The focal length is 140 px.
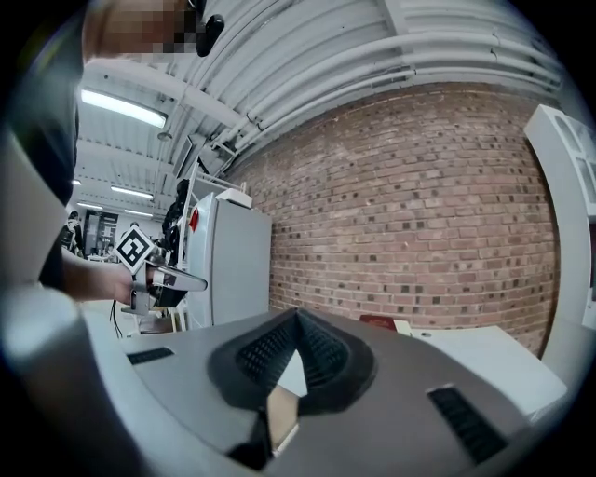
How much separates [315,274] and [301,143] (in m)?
1.23

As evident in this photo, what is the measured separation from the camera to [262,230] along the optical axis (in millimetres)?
1130

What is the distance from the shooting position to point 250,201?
40.19 inches

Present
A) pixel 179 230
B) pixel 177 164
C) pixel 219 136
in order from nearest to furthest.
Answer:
pixel 179 230, pixel 219 136, pixel 177 164

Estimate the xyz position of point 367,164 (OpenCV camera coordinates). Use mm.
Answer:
(471, -514, 854)

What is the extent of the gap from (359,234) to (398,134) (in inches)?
30.76

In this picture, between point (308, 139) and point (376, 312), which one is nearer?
point (376, 312)

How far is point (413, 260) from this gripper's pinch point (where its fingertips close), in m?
0.84

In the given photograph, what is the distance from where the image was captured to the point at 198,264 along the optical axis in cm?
78.3

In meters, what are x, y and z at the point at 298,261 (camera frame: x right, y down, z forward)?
(-0.009, 0.182, 1.089)

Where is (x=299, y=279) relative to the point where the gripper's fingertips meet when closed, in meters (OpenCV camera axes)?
(0.005, 0.266, 0.959)

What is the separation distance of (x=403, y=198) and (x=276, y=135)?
5.207 feet

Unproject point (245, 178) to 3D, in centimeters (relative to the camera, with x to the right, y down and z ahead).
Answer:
(-73.8, -81.4, 175.2)

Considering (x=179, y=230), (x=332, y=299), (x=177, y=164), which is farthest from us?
(x=177, y=164)

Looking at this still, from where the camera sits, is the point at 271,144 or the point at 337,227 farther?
the point at 271,144

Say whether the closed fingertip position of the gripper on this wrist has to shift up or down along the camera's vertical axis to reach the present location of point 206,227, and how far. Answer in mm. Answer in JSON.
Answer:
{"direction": "up", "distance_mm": 116}

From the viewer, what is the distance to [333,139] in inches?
40.55

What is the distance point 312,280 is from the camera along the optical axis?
99.8 centimetres

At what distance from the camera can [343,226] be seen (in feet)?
3.00

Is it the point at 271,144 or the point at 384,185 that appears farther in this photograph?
the point at 271,144

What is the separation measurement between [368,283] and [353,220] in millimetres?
410

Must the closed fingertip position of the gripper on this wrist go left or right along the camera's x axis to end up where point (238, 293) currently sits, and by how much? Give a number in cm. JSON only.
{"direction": "left", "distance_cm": 42.4}

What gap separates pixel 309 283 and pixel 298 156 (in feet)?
3.75

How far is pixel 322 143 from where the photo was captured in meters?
1.09

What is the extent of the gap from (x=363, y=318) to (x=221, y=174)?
269.7 cm

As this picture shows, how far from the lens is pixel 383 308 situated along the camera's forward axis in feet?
2.31

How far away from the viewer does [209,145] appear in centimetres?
157.6
